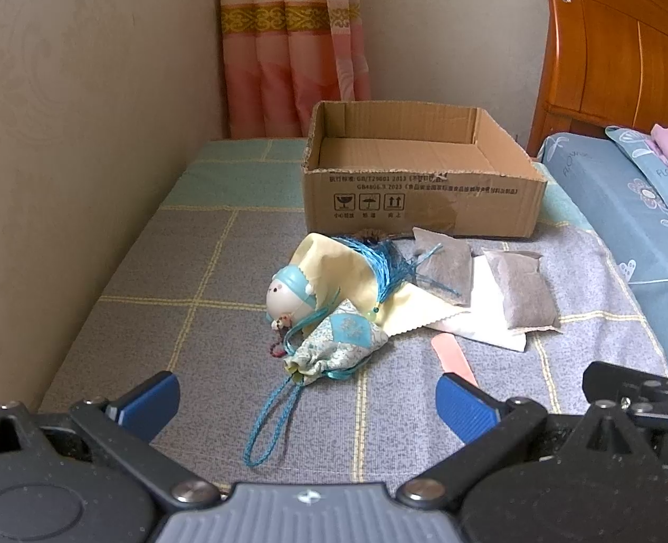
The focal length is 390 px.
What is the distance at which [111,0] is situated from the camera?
0.310 m

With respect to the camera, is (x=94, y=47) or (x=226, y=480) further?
(x=94, y=47)

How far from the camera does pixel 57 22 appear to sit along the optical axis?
235 millimetres

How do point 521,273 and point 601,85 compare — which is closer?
point 521,273

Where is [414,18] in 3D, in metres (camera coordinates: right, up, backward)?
(0.260, 0.780, -1.012)

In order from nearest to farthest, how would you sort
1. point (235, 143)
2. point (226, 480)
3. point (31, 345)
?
point (226, 480) < point (31, 345) < point (235, 143)

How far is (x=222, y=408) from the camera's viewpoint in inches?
10.08

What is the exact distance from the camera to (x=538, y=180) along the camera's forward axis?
0.354 meters

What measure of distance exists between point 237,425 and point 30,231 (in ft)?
0.751

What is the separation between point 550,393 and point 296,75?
2.497 ft

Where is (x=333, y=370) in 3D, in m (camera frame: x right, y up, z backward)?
(0.000, -0.069, -0.269)

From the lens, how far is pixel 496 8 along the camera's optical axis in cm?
96.2

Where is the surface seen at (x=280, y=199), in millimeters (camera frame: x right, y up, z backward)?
(-64, 87, -463)

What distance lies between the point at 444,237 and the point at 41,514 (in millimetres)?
370

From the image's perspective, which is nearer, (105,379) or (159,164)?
(105,379)

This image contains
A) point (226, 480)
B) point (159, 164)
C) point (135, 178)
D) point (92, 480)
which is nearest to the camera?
point (92, 480)

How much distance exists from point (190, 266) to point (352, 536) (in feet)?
1.164

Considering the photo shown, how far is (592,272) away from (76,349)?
1.711 ft

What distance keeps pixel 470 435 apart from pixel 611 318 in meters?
0.313

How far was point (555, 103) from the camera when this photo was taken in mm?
978

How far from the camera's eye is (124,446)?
0.069m

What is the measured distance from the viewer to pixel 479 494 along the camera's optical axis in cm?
5.6

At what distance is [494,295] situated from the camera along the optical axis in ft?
1.090
